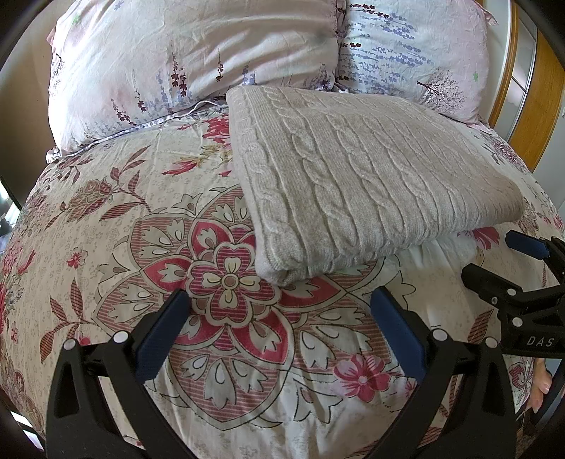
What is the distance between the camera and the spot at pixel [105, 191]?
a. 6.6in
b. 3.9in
a
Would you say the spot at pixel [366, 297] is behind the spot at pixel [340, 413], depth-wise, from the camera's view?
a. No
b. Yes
b
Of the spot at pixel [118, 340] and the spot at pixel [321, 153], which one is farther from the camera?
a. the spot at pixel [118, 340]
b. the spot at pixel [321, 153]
b
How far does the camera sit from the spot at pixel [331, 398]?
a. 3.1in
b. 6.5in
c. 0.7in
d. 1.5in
a
